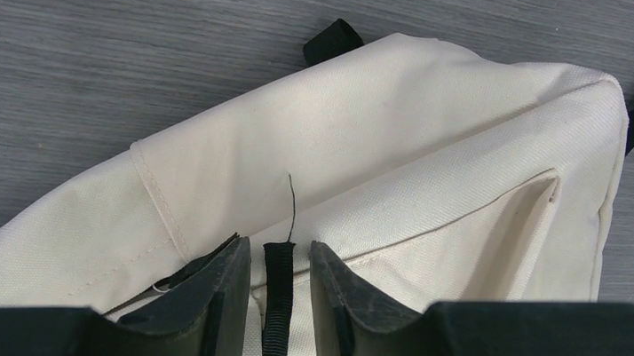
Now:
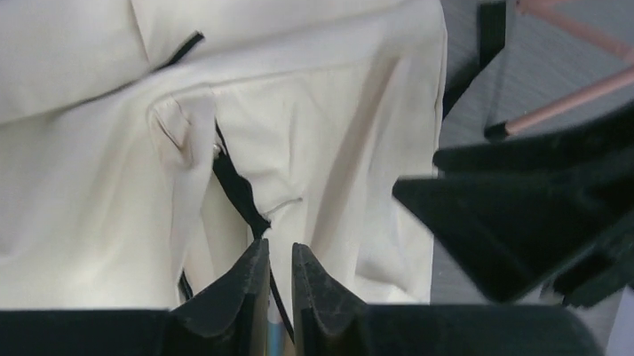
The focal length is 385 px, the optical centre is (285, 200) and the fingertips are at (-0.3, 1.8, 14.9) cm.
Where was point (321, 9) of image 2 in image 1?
[405, 132]
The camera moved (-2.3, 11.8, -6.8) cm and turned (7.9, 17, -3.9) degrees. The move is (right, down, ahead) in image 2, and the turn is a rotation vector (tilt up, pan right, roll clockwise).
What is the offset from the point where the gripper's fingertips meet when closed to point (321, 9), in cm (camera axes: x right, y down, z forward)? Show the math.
Same point in image 1: (405, 132)
Lens distortion: small
With the camera's turn undone = (405, 132) rotated by (-7.9, -17, 3.9) degrees = (289, 192)
Disparity in y = 192 − 9 = 183 px
Pixels from centre = 192 − 200 = -8 px
Depth = (focal length × move down − pixels from centre × move ahead) / disparity = (385 × 11.8 − (-8) × (-6.8)) / 183 = (4543 − 54.4) / 183 = 4488.6 / 183 = 24.5 cm
Right of the camera ≈ 2.4 cm
Down from the camera ≈ -12.3 cm
Offset = (right, down, depth) − fingertips = (2.4, -12.3, 24.5) − (-0.3, 1.8, 14.9) = (2.7, -14.1, 9.6) cm
Is that point where the fingertips would close? no
